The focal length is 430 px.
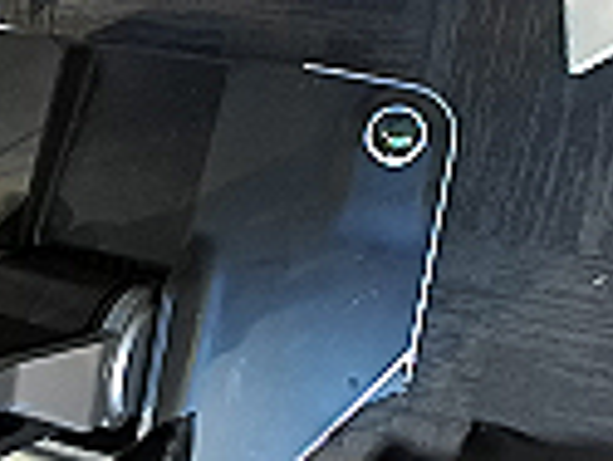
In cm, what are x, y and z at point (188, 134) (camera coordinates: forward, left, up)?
(47.0, 13.3, 10.8)

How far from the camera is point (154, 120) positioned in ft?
1.558

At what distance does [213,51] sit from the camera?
2.306 ft

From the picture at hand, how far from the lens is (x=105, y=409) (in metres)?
0.330

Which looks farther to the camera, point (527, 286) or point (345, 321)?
point (527, 286)

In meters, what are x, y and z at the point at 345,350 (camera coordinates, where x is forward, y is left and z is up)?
(0.407, -0.036, -0.113)

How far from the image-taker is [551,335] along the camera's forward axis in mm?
694

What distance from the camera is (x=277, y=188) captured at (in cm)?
42.2

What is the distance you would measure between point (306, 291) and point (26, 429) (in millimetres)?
250

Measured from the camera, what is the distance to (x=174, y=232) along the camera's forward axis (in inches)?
17.92

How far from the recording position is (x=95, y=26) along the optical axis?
718mm

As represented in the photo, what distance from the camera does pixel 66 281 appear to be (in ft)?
1.195

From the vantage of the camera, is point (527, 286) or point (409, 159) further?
point (527, 286)

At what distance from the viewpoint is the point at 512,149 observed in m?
0.671

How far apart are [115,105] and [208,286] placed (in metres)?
0.247

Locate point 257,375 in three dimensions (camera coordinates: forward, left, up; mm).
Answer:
(410, 48, -140)

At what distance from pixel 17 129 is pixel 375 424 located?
689mm

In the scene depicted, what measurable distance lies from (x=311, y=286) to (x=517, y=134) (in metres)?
0.442

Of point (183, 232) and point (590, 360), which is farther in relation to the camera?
point (590, 360)

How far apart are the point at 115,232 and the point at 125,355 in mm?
169

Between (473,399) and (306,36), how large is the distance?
2.099 feet
